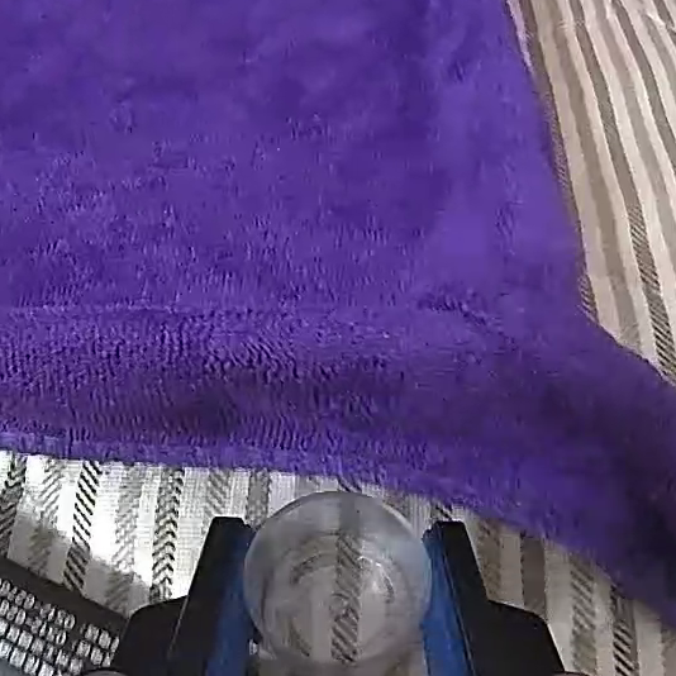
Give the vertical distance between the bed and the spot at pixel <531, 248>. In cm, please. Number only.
3.6

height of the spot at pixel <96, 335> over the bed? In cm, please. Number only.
3.7

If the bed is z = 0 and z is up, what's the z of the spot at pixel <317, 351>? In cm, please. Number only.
3.6

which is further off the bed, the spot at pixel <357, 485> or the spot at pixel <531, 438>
spot at pixel <531, 438>

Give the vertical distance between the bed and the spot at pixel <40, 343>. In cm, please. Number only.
3.6

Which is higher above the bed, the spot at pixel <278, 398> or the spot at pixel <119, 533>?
spot at pixel <278, 398>

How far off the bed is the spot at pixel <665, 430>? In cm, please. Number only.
3.1

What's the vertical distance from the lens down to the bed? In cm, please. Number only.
12.9

